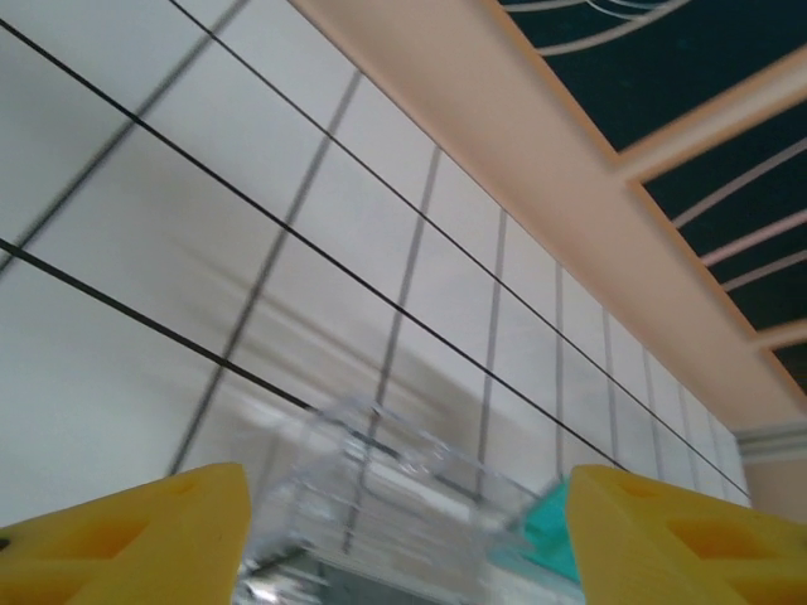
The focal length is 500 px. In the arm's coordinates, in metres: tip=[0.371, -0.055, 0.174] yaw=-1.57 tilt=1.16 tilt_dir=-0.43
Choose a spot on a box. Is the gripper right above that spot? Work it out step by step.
Box: pixel (378, 506)
Where the gripper would land: (123, 542)
Gap right in the image ≈ 0.131 m
Gap up in the image ≈ 0.027 m
Image right, in the arm's axes = (cos(yaw), sin(yaw)) = (cos(-1.57), sin(-1.57)) = (0.001, -1.000)
Image up, in the arm's axes = (-sin(yaw), cos(yaw)) = (1.000, 0.001)
Move = gap right × image right + gap up × image up = 0.131 × (0.001, -1.000) + 0.027 × (1.000, 0.001) = (0.027, -0.131) m
Target = tip + move = (0.371, -0.055) + (0.027, -0.131) = (0.398, -0.186) m
Length of the move = √(0.027² + (-0.131)²) = 0.134 m
Lined up (within 0.02 m)? 0.134 ≥ 0.02, so no
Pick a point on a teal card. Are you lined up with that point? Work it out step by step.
Teal card: pixel (545, 536)
Where the gripper would land: (123, 542)
Gap right in the image ≈ 0.158 m
Gap up in the image ≈ 0.006 m
Image right, in the arm's axes = (cos(yaw), sin(yaw)) = (cos(-1.57), sin(-1.57)) = (0.001, -1.000)
Image up, in the arm's axes = (-sin(yaw), cos(yaw)) = (1.000, 0.001)
Move = gap right × image right + gap up × image up = 0.158 × (0.001, -1.000) + 0.006 × (1.000, 0.001) = (0.006, -0.158) m
Target = tip + move = (0.371, -0.055) + (0.006, -0.158) = (0.377, -0.213) m
Length of the move = √(0.006² + (-0.158)²) = 0.158 m
Lined up (within 0.02 m)? 0.158 ≥ 0.02, so no
